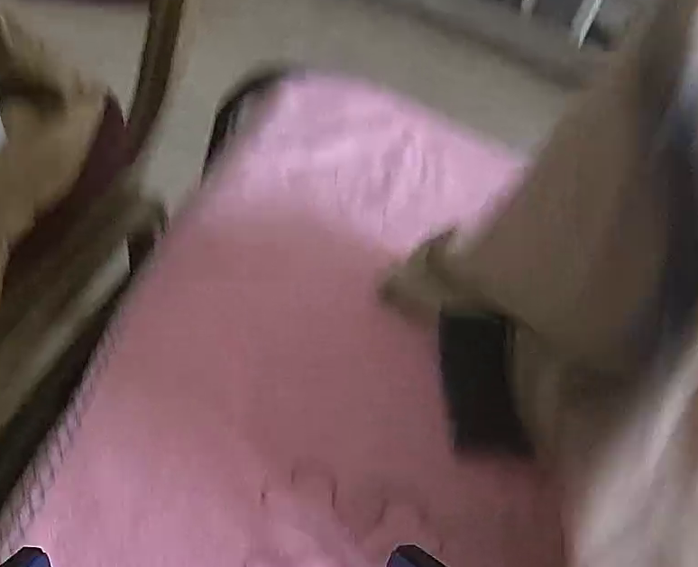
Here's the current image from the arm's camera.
What's the depth of the point at (114, 464) in this frame? Answer: Measured from the camera, the point at (114, 464) is 0.254 m away.
Which sits closer to the camera, the point at (10, 172) or the point at (452, 413), in this frame? Answer: Between the point at (10, 172) and the point at (452, 413), the one more in the foreground is the point at (10, 172).
Camera distance of the point at (82, 297)? Answer: The image puts the point at (82, 297) at a depth of 0.316 m.
Given the point at (512, 512) and the point at (257, 106), return the one closer to the camera. Answer: Of the two, the point at (512, 512) and the point at (257, 106), the one nearest the camera is the point at (512, 512).
